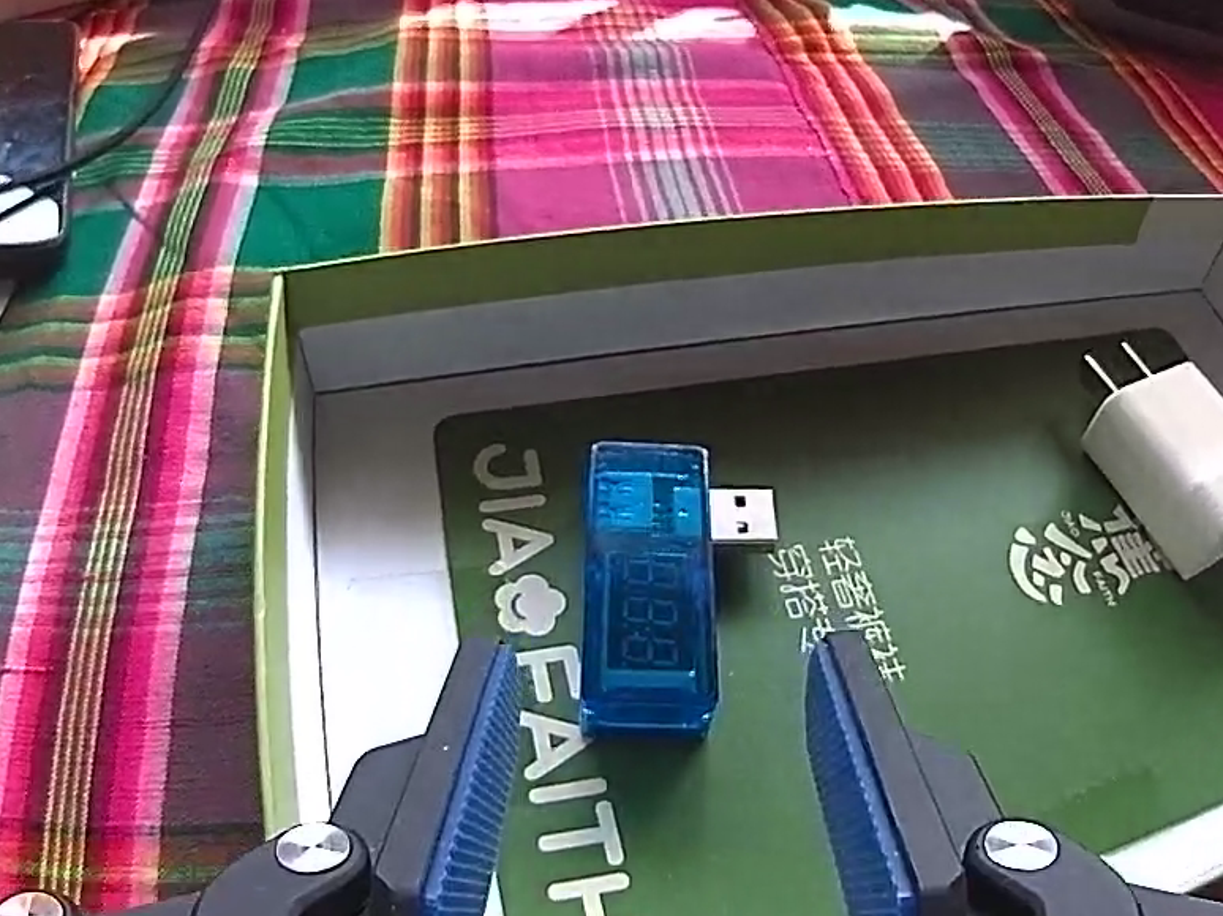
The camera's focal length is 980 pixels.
If the charger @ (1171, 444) and the blue translucent USB meter were swept rightward together in the camera's view, which of the charger or the blue translucent USB meter would be at the back, liable to be bumped from behind?
the blue translucent USB meter
To set a sponge in the same half of the image as the charger, should the robot put it in the right or left half?
right
